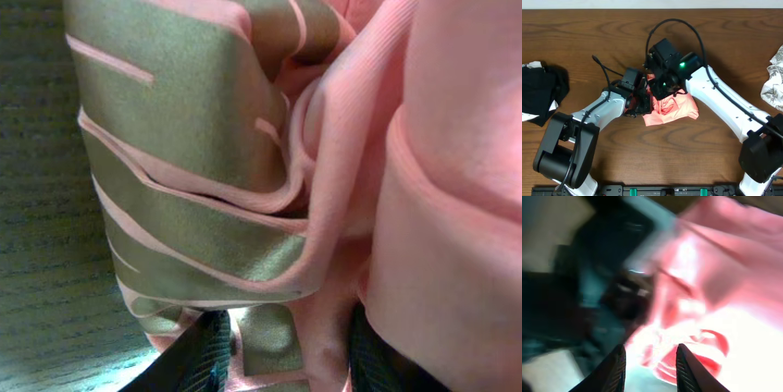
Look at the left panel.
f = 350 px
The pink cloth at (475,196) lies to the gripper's right.
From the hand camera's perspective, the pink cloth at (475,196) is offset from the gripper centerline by 4.7 cm up.
